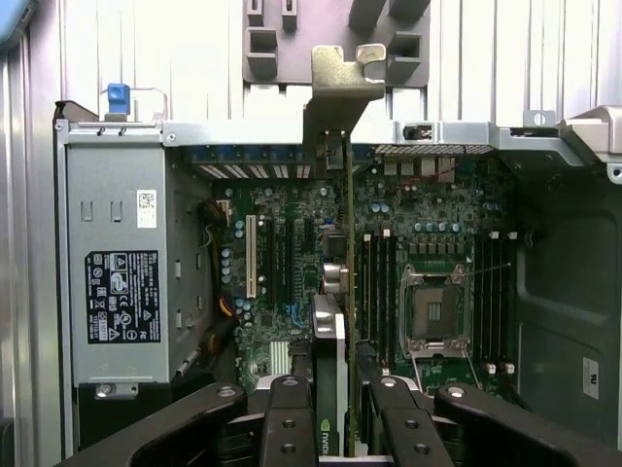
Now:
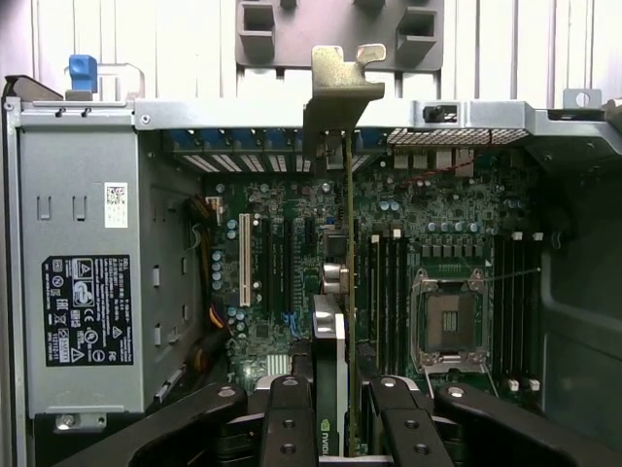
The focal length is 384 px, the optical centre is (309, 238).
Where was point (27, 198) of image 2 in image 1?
[73, 203]
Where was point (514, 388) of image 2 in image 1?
[492, 371]
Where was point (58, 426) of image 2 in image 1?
[98, 394]
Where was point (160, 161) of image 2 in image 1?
[181, 171]
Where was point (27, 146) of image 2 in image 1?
[73, 160]
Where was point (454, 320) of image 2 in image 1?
[438, 311]
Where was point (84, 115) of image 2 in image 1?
[120, 134]
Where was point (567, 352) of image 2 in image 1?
[537, 338]
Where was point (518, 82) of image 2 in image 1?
[496, 96]
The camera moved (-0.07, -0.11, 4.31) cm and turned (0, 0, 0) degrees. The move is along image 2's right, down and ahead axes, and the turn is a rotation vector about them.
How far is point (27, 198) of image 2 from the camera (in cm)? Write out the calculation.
In image 1: (73, 203)
Lens distortion: small
Corrected for the turn = (73, 203) rotated by (0, 0, 0) degrees = (73, 203)
Disparity in x = 73 - 27 = 46 px
Pixels from centre = 73 - 309 = -236 px
Depth = (focal length × move right - pixels from centre × move ahead) / disparity = (384 × (-0.07) - (-236) × 4.31) / 46 = (-26.88 - (-1017.16)) / 46 = 990.28 / 46 = 21.5 cm
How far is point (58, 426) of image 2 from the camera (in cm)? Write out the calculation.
In image 1: (98, 394)
Lens distortion: small
Corrected for the turn = (98, 394) rotated by (0, 0, 0) degrees = (98, 394)
Disparity in x = 98 - 58 = 40 px
Pixels from centre = 98 - 309 = -211 px
Depth = (focal length × move right - pixels from centre × move ahead) / disparity = (384 × (-0.07) - (-211) × 4.31) / 40 = (-26.88 - (-909.41)) / 40 = 882.53 / 40 = 22.1 cm
